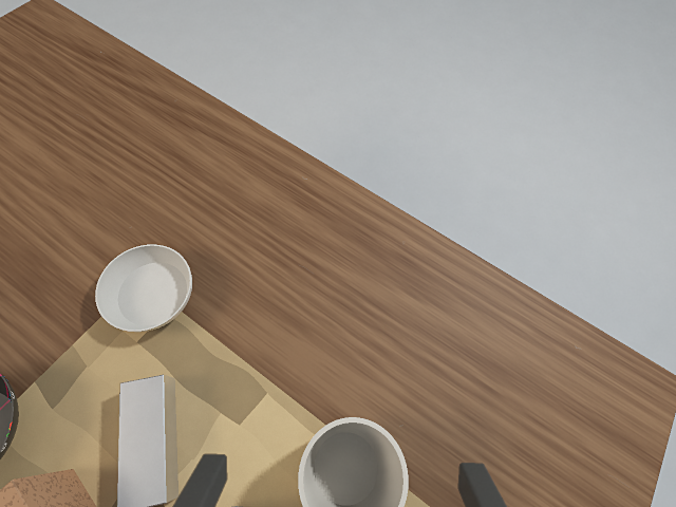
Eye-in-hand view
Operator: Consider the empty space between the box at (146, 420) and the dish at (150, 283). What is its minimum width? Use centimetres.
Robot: 4.2 centimeters
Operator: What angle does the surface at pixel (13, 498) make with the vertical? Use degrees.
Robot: 89°
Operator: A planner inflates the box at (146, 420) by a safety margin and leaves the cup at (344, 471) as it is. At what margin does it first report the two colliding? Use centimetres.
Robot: 10.1 centimeters
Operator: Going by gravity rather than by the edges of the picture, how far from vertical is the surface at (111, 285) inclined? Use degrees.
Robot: 28°
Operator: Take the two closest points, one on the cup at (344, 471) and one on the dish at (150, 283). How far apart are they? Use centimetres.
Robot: 16.2 centimeters
